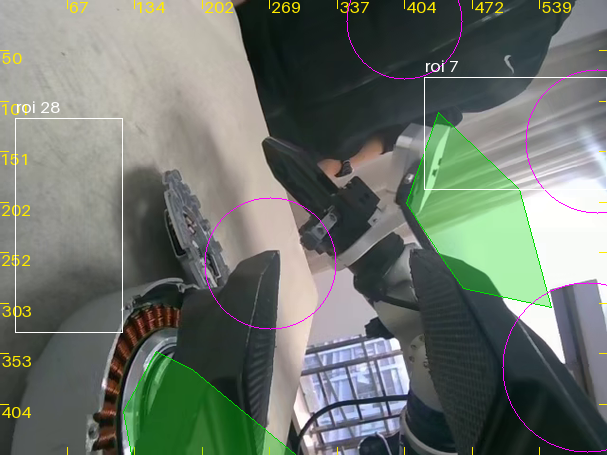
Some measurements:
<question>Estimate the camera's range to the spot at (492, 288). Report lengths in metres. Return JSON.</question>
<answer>{"answer_m": 0.074}</answer>
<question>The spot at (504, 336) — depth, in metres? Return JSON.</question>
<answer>{"answer_m": 0.063}</answer>
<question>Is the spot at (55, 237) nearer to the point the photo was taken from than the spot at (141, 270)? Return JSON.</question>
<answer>{"answer": true}</answer>
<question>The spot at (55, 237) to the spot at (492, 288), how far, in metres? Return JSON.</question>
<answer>{"answer_m": 0.140}</answer>
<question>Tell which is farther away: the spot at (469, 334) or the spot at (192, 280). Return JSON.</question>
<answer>{"answer": "spot at (192, 280)"}</answer>
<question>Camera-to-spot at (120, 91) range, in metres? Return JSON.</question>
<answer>{"answer_m": 0.205}</answer>
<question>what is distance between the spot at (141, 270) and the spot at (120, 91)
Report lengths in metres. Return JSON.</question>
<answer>{"answer_m": 0.102}</answer>
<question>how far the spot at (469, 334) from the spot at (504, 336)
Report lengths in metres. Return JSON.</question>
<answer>{"answer_m": 0.006}</answer>
